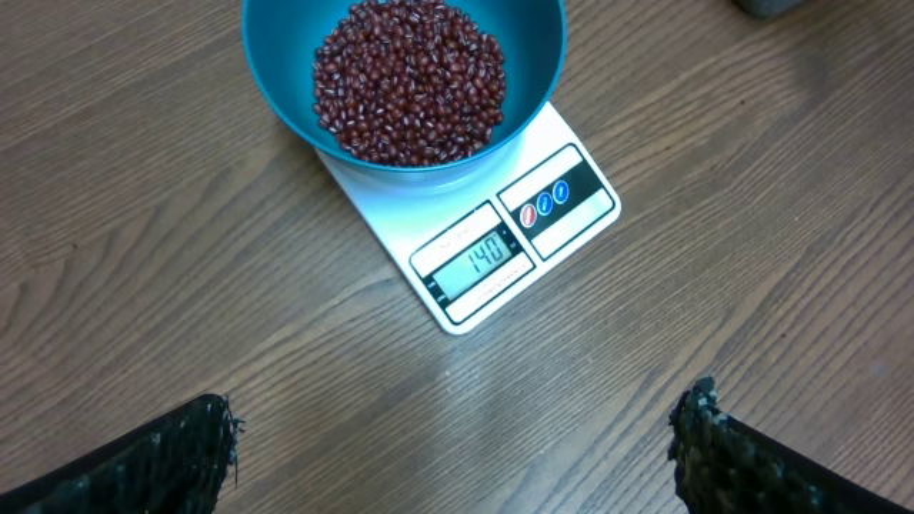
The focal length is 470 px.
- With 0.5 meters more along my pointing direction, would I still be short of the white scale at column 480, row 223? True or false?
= False
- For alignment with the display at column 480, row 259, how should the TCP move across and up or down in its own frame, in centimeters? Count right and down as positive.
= [1.4, 6.2]
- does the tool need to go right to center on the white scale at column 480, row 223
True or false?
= True
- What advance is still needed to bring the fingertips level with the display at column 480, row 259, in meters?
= 0.202
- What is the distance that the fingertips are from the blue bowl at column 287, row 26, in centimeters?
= 25.4
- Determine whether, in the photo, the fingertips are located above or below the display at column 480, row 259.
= Below
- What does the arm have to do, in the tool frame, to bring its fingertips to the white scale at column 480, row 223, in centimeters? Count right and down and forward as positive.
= [1.4, 4.1, 21.4]
